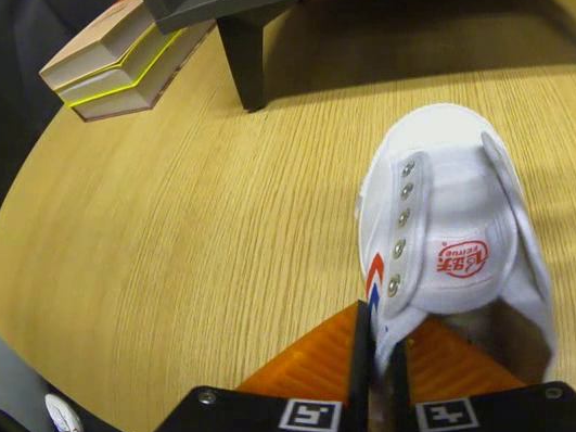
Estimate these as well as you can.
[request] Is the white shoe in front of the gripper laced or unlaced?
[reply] The white shoe is unlaced, with its eyelets empty.
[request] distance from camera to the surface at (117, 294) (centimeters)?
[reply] 24.5
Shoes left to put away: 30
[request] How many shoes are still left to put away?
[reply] There are 30 shoes left to put away.
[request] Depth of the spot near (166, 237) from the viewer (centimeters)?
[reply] 25.4
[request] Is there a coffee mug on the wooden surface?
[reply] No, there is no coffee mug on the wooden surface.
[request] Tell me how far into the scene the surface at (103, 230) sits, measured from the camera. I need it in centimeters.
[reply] 29.4
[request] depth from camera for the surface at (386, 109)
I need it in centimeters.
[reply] 23.3
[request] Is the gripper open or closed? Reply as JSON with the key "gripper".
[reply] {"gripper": "closed"}
